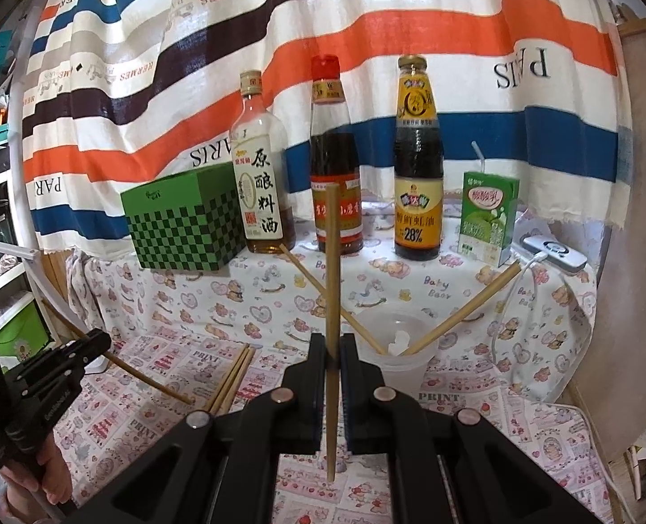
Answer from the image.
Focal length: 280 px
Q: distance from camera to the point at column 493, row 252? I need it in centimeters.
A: approx. 28.0 centimetres
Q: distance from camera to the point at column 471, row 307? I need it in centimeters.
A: approx. 21.3 centimetres
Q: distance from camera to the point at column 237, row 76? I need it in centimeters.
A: approx. 33.7 centimetres
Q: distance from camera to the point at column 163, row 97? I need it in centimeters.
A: approx. 30.7 centimetres
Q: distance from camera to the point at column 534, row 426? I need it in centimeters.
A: approx. 20.2 centimetres
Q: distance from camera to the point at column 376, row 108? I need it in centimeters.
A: approx. 28.4 centimetres
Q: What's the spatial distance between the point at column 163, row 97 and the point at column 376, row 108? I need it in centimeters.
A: approx. 31.3 centimetres
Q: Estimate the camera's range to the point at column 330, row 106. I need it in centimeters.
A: approx. 28.5 centimetres
